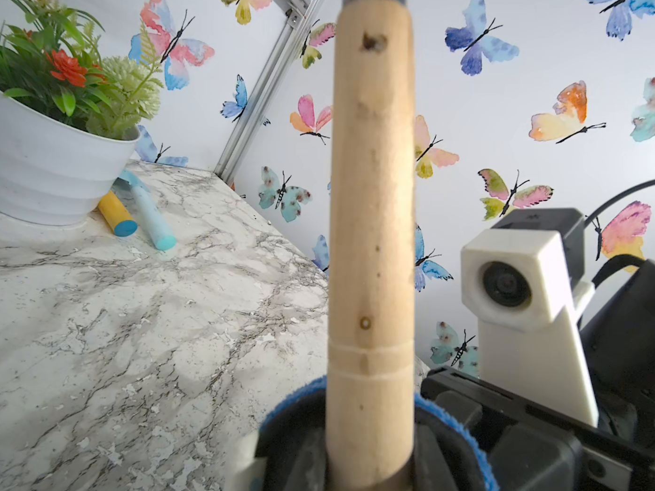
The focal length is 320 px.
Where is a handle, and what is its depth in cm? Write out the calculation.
Position in the image: (370, 281)
Endpoints: (332, 257), (414, 257)
Size in the image = 414 - 332 = 82 px
Actual size ≈ 1.8 cm
Depth = focal length * actual size / size in the image = 320 * 1.8 / 82 = 7.0 cm
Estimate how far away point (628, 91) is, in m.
0.533
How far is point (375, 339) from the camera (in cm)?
6.4
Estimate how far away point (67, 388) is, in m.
0.233
